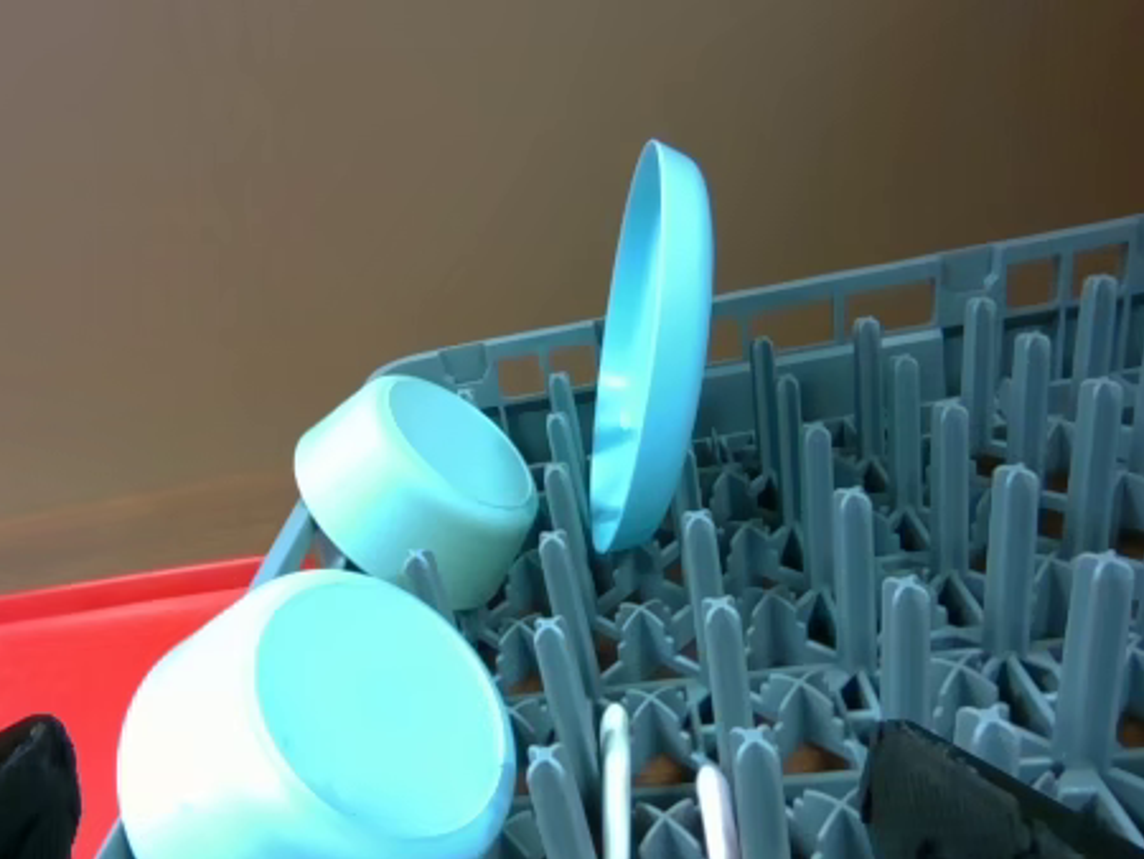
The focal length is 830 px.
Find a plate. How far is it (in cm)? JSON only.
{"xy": [652, 344], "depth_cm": 29.1}
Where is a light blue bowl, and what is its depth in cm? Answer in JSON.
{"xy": [326, 735], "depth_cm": 21.1}
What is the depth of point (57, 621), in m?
0.518
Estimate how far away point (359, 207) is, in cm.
57.0
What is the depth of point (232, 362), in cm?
62.8
